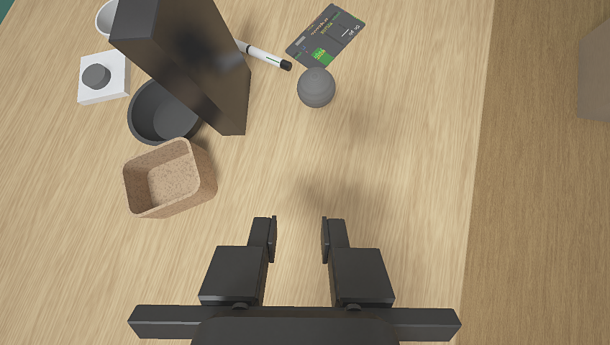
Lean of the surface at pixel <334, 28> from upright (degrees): 90 deg
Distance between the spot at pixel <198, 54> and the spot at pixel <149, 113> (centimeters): 15 cm
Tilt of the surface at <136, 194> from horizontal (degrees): 90 deg
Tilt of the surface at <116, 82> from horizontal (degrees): 0 deg
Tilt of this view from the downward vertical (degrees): 15 deg
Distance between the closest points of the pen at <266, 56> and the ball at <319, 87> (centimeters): 3 cm
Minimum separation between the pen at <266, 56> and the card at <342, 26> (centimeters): 1 cm
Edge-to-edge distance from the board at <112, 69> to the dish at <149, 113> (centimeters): 4 cm
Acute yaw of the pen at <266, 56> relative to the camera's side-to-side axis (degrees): 30 deg
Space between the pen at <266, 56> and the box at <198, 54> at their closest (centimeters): 2 cm
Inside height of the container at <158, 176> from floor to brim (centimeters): 3 cm
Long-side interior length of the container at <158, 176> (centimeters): 7 cm
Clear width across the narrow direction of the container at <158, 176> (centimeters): 6 cm
